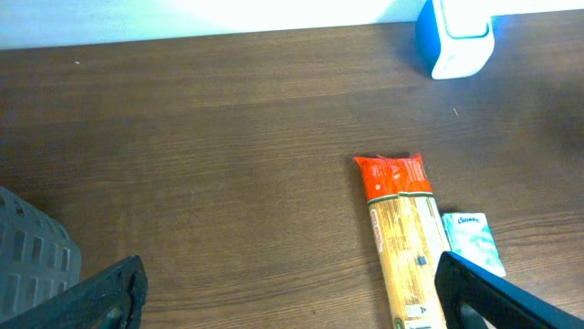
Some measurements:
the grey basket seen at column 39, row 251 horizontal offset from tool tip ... left: 223 mm
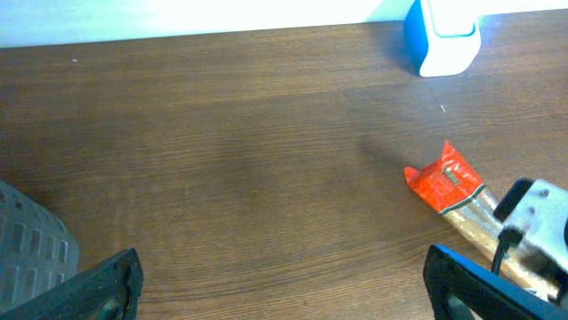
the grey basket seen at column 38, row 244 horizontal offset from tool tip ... left: 223 mm
